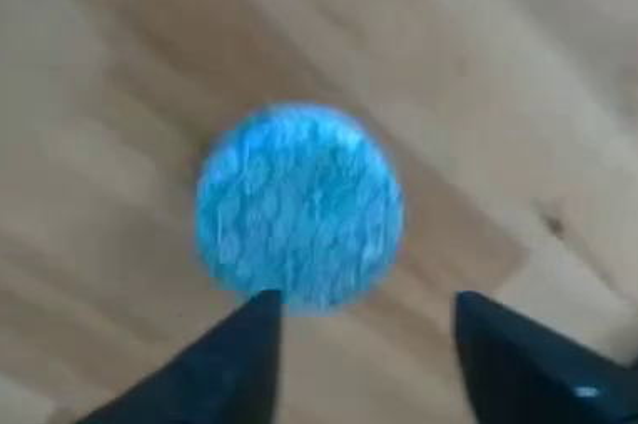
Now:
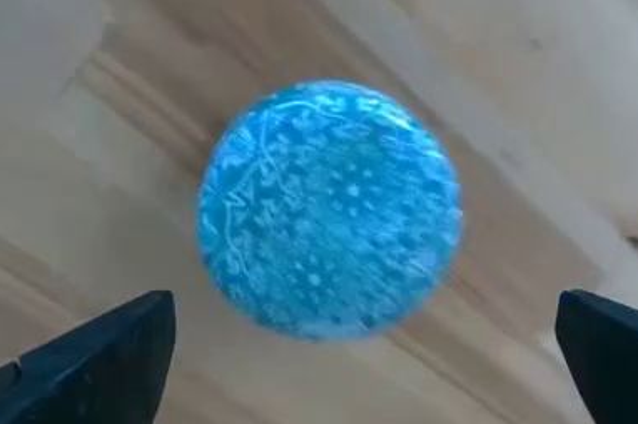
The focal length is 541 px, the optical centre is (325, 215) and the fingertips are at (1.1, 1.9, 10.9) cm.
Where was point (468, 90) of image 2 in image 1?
[411, 108]
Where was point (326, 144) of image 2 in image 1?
[295, 161]
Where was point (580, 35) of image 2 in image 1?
[500, 60]
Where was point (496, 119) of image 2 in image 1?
[435, 129]
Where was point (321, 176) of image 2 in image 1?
[292, 186]
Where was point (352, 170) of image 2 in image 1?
[316, 181]
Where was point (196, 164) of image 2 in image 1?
[183, 173]
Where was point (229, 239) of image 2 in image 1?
[220, 239]
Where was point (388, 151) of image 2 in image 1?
[343, 165]
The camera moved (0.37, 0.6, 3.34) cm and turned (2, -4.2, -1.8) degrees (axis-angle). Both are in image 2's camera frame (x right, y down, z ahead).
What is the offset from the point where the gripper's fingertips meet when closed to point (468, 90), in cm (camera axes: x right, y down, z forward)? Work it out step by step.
Same point in image 1: (411, 108)
Lens distortion: small
Without the rotation = (411, 108) rotated by (-2, 4.2, 1.8) degrees = (455, 129)
Shift in y = 129 - 90 = 39 px
Pixels from centre = 129 - 215 = -86 px
Depth = (focal length * move down - pixels from centre * move ahead) / shift = (541 * 0.6 - (-86) * 3.34) / 39 = (324.6 - (-287.24)) / 39 = 611.84 / 39 = 15.7 cm
Right of the camera = (x - centre x) * depth / focal length = (468 - 325) * 15.7 / 541 = 4.1 cm
Down from the camera = (y - centre y) * depth / focal length = (90 - 215) * 15.7 / 541 = -3.6 cm
Offset = (right, down, depth) - fingertips = (4.1, -3.6, 15.7) - (1.1, 1.9, 10.9) = (3.0, -5.5, 4.8) cm
Between the fingers? no
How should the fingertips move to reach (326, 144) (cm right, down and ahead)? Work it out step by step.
Same point in image 1: (295, 161)
Lens distortion: small
Without the rotation = (295, 161) rotated by (-2, 4.2, 1.8) degrees = (336, 180)
Shift in y = 180 - 144 = 36 px
Pixels from centre = 180 - 215 = -35 px
Depth = (focal length * move down - pixels from centre * move ahead) / shift = (541 * 0.6 - (-35) * 3.34) / 36 = (324.6 - (-116.9)) / 36 = 441.5 / 36 = 12.3 cm
Right of the camera = (x - centre x) * depth / focal length = (326 - 325) * 12.3 / 541 = 0.0 cm
Down from the camera = (y - centre y) * depth / focal length = (144 - 215) * 12.3 / 541 = -1.6 cm
Offset = (right, down, depth) - fingertips = (0.0, -1.6, 12.3) - (1.1, 1.9, 10.9) = (-1.1, -3.5, 1.4) cm
Between the fingers? no
